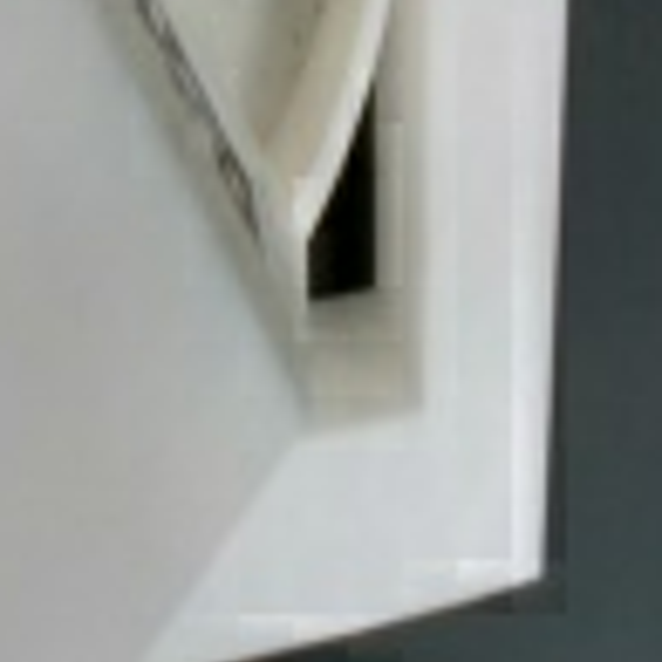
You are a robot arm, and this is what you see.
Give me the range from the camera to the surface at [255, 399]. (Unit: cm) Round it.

About 9 cm.

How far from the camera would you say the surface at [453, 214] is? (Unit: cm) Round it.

About 16 cm.

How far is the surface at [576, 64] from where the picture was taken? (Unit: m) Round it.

About 0.19 m.

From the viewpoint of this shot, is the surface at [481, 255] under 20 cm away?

Yes.

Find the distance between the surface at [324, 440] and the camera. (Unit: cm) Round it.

About 16 cm.

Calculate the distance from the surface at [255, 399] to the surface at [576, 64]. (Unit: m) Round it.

About 0.11 m.

